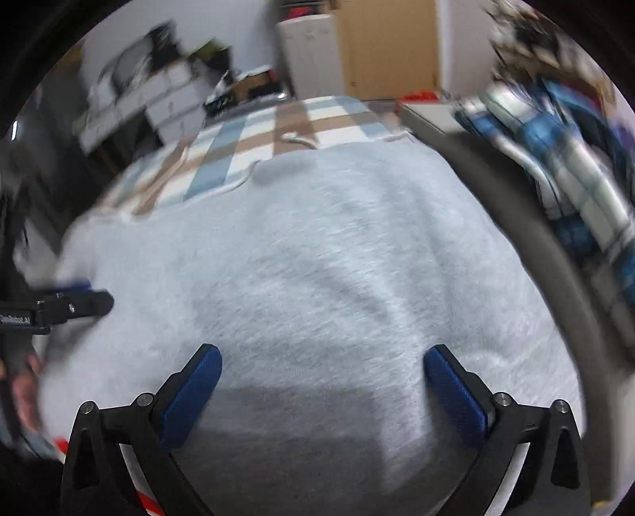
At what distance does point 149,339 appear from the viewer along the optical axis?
119 millimetres

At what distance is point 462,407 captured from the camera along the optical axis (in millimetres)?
68

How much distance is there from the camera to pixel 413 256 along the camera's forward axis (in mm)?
118

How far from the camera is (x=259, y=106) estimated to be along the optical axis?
93.3 cm

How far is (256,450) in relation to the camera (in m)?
0.079

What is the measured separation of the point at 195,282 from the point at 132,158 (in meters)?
1.856

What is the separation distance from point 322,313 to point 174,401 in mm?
72

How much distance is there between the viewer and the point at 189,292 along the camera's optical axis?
0.134 metres

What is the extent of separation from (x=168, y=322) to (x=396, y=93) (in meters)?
2.104

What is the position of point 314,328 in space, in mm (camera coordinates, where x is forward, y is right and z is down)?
(105, -5, 23)

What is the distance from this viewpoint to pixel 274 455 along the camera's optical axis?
78 millimetres

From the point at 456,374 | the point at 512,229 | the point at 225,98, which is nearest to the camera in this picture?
the point at 456,374

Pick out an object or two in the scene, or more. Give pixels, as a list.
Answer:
- tan door [393, 48]

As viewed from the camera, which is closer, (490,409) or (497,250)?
(490,409)

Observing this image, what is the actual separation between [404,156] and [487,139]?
67 mm

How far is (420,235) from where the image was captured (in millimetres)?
122

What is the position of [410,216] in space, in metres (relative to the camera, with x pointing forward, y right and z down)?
(0.127, 0.047, -0.033)

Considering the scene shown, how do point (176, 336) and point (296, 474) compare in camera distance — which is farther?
point (176, 336)
